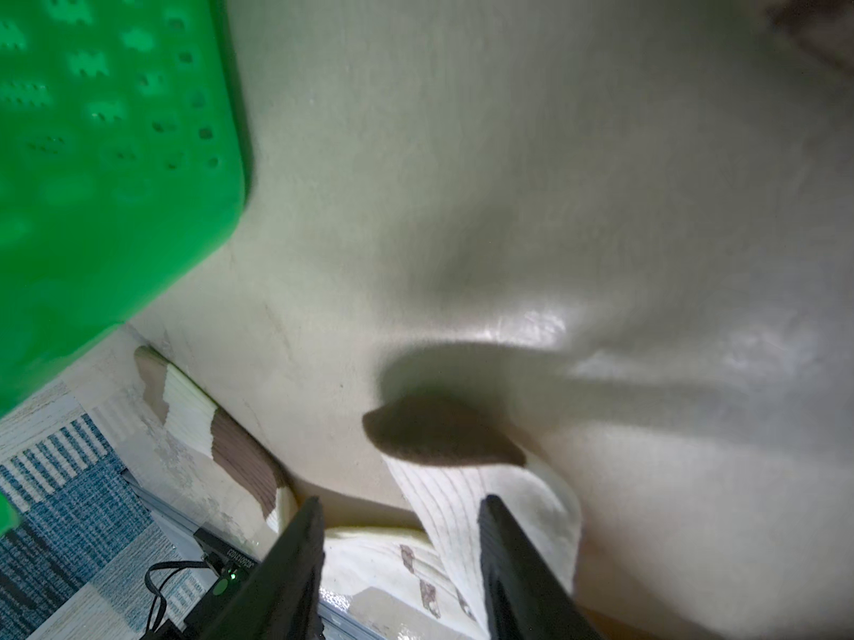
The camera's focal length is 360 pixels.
Q1. Please report the distance between the lens and the green basket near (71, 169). Tell me briefly.
A1. I'd say 2.7in.

Q2. Which way, and how far, should the hand shift sideways to be centered on the green basket? Tell me briefly.
A2. About 2.5in to the left.

Q3. you need to point at the green basket - up or down in your camera picture? Tell me briefly.
A3. It's up.

